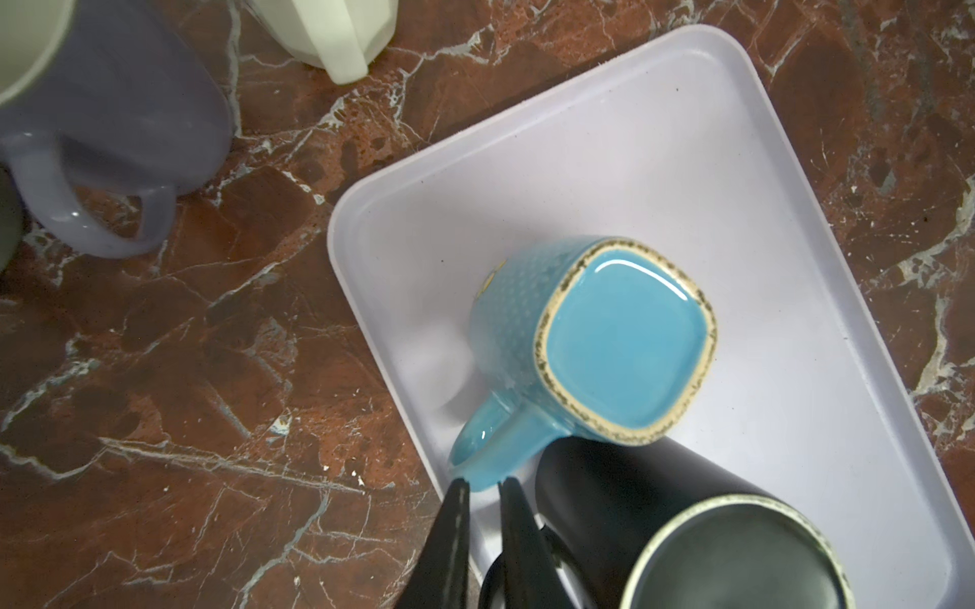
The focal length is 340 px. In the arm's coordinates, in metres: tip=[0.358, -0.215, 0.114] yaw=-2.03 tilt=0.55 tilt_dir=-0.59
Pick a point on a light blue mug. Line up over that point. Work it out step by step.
Light blue mug: at (594, 333)
Where the gripper would land: (470, 425)
Gap right in the image ≈ 0.032 m
Gap up in the image ≈ 0.043 m
Image right, in the arm's axes = (cos(yaw), sin(yaw)) = (cos(-2.03), sin(-2.03)) = (-0.443, -0.896)
Image up, in the arm's axes = (-sin(yaw), cos(yaw)) = (0.896, -0.443)
Move = gap right · image right + gap up · image up = 0.032 · (-0.443, -0.896) + 0.043 · (0.896, -0.443) = (0.024, -0.048) m
Goal = tip + move = (0.358, -0.215) + (0.024, -0.048) = (0.382, -0.263) m
Length of the move = √(0.024² + (-0.048)²) = 0.054 m
Already lined up (within 0.02 m)? 0.054 ≥ 0.02, so no
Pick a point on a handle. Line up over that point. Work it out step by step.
Handle: at (79, 235)
Where the gripper would land: (470, 425)
Gap right in the image ≈ -0.144 m
Gap up in the image ≈ 0.077 m
Image right, in the arm's axes = (cos(yaw), sin(yaw)) = (cos(-2.03), sin(-2.03)) = (-0.443, -0.896)
Image up, in the arm's axes = (-sin(yaw), cos(yaw)) = (0.896, -0.443)
Move = gap right · image right + gap up · image up = -0.144 · (-0.443, -0.896) + 0.077 · (0.896, -0.443) = (0.133, 0.095) m
Goal = tip + move = (0.358, -0.215) + (0.133, 0.095) = (0.491, -0.120) m
Length of the move = √(0.133² + 0.095²) = 0.163 m
Already lined up (within 0.02 m)? 0.163 ≥ 0.02, so no
